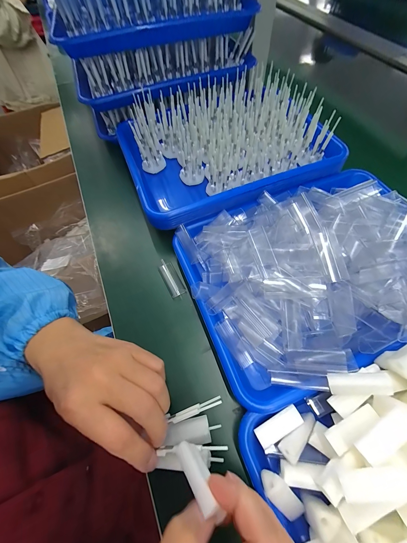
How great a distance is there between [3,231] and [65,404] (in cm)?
84.8

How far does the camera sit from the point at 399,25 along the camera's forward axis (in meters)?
0.892

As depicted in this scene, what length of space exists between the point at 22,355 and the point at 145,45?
47.4cm

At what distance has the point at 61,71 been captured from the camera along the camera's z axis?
1.974 feet

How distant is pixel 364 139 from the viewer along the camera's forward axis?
47.10 inches

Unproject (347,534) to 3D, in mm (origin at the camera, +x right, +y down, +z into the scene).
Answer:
(102, 185, 160)

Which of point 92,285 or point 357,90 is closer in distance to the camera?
point 92,285

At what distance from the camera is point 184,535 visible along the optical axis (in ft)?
0.425

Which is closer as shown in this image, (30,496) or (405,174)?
(30,496)

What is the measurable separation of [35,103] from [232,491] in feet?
4.676

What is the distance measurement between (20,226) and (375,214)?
37.90 inches

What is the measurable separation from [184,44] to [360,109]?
1.221 meters

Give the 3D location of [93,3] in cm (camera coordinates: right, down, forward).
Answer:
(-18.2, -44.3, 37.5)

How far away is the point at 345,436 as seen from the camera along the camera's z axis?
186 mm

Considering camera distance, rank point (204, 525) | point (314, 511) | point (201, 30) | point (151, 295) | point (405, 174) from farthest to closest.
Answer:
point (405, 174), point (151, 295), point (201, 30), point (314, 511), point (204, 525)

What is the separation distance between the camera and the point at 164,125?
0.377m

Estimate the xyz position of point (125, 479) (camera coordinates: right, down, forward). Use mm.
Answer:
(-106, 282, 307)

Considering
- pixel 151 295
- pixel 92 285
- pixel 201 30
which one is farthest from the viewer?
pixel 151 295

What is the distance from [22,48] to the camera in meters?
0.885

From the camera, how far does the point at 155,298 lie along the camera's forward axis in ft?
3.012

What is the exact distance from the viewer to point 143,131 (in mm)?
374

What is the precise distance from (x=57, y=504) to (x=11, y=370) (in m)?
0.123

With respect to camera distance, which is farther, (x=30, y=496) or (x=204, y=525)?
(x=30, y=496)
